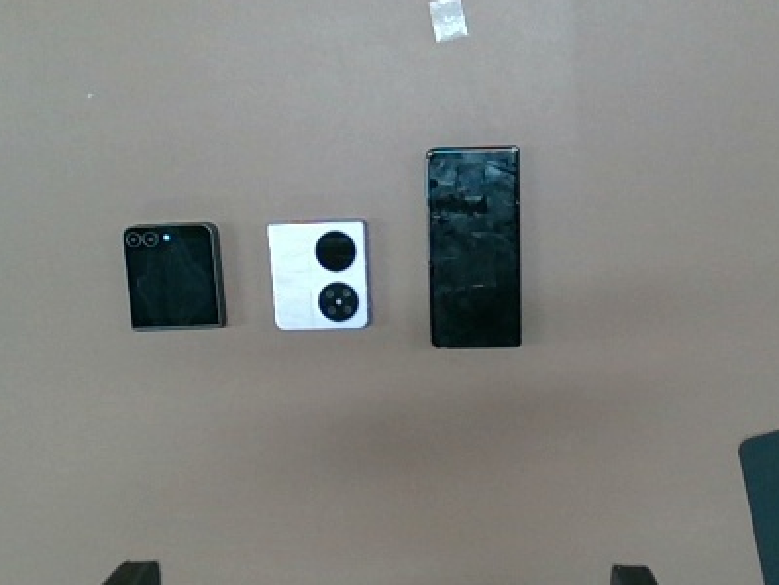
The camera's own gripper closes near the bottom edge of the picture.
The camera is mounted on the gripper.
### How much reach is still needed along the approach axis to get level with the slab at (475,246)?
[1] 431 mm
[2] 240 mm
[1] 431 mm

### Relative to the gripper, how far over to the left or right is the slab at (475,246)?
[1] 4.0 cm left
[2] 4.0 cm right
[2] 4.0 cm right

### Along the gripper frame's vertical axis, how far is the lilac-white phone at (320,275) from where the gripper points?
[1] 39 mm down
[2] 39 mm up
[2] 39 mm up

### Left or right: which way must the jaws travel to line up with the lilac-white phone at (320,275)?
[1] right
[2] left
[2] left

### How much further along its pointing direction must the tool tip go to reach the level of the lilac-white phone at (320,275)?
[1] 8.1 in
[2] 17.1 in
[2] 17.1 in

